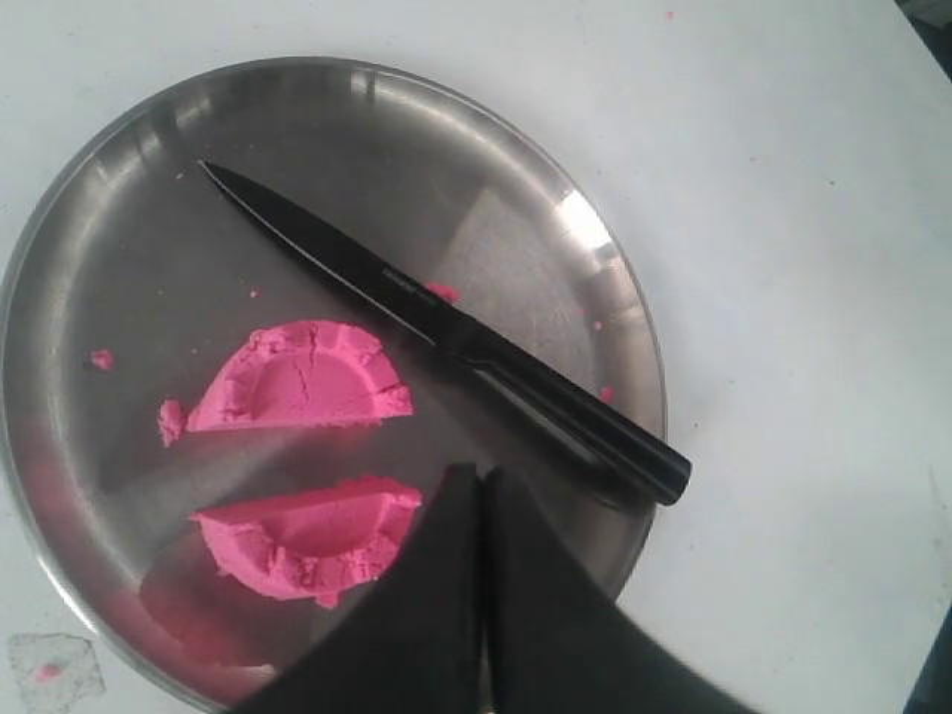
required jaw opening for the pink dough at (x=316, y=543): 4.2cm.
the pink dough at (x=316, y=543) estimated length: 6.0cm.
